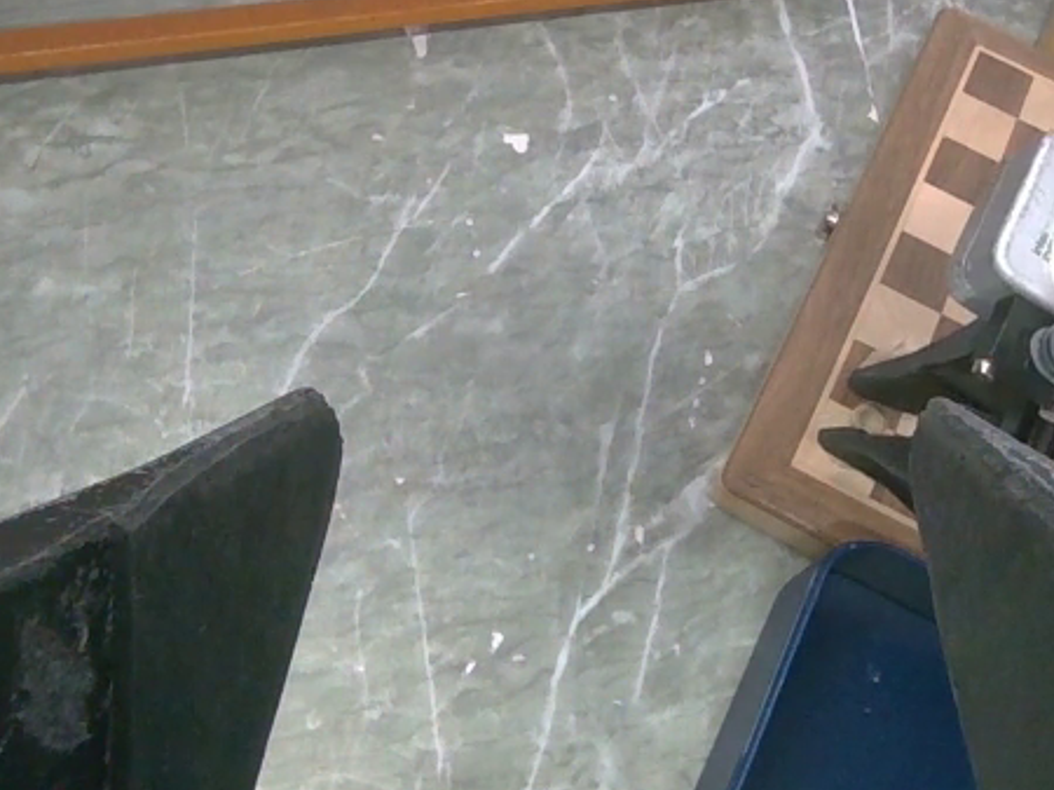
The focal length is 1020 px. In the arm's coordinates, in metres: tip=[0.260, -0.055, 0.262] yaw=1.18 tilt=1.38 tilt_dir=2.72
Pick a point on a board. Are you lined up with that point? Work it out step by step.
Board: pixel (991, 92)
Spot straight below the gripper: (527, 663)
Gap right in the image ≈ 0.208 m
Gap up in the image ≈ 0.270 m
Image right, in the arm's axes = (cos(yaw), sin(yaw)) = (cos(1.18), sin(1.18)) = (0.381, 0.925)
Image up, in the arm's axes = (-sin(yaw), cos(yaw)) = (-0.925, 0.381)
Move = gap right · image right + gap up · image up = 0.208 · (0.381, 0.925) + 0.270 · (-0.925, 0.381) = (-0.171, 0.295) m
Target = tip + move = (0.260, -0.055) + (-0.171, 0.295) = (0.089, 0.240) m
Length of the move = √((-0.171)² + 0.295²) = 0.341 m
Lined up (within 0.02 m)? 0.341 ≥ 0.02, so no
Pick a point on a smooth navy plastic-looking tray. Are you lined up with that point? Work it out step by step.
Smooth navy plastic-looking tray: pixel (835, 772)
Spot straight below the gripper: (527, 663)
Gap right in the image ≈ 0.115 m
Gap up in the image ≈ -0.035 m
Image right, in the arm's axes = (cos(yaw), sin(yaw)) = (cos(1.18), sin(1.18)) = (0.381, 0.925)
Image up, in the arm's axes = (-sin(yaw), cos(yaw)) = (-0.925, 0.381)
Move = gap right · image right + gap up · image up = 0.115 · (0.381, 0.925) + (-0.035) · (-0.925, 0.381) = (0.076, 0.093) m
Target = tip + move = (0.260, -0.055) + (0.076, 0.093) = (0.336, 0.038) m
Length of the move = √(0.076² + 0.093²) = 0.120 m
Lined up (within 0.02 m)? 0.120 ≥ 0.02, so no
